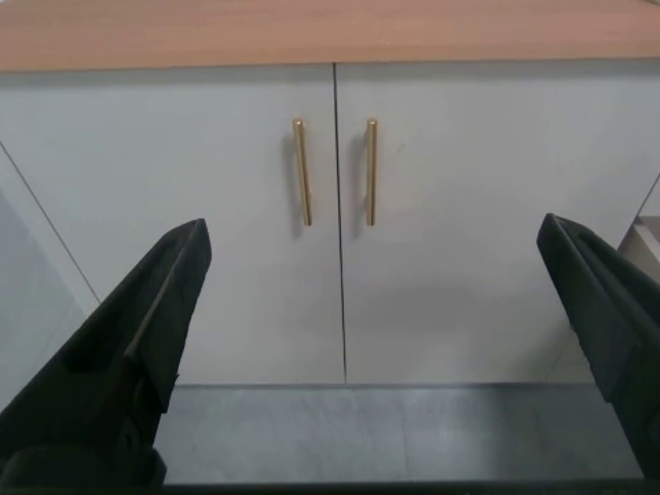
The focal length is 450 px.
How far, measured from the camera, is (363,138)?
20.29 inches

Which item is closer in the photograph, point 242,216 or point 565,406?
point 242,216

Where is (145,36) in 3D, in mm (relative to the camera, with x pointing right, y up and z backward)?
(-188, 214, -457)

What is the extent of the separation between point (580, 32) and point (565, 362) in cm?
62.1

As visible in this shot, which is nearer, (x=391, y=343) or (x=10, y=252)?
(x=10, y=252)

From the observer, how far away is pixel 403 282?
69.2cm

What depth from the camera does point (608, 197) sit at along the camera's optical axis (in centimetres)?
57.2

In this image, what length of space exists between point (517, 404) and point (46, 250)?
3.099ft

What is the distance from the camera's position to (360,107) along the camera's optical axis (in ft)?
1.598

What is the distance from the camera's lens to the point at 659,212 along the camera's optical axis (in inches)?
23.19

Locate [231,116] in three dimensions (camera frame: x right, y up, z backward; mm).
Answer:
(-108, 144, -496)

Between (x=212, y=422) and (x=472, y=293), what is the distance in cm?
63.2

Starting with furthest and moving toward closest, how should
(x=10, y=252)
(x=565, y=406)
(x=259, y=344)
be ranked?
(x=565, y=406), (x=259, y=344), (x=10, y=252)

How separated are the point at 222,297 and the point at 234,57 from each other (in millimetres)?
391

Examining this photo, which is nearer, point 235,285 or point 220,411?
point 235,285

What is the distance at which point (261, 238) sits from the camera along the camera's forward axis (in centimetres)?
62.7

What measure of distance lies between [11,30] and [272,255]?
15.37 inches

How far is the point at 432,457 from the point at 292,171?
2.244 feet

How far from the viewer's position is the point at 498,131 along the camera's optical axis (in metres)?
0.506

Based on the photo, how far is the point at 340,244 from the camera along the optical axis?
2.088 feet

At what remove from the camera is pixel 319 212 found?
594mm

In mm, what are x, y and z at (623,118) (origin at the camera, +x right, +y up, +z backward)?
(333, 146, -492)

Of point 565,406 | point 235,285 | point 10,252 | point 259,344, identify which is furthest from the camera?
point 565,406
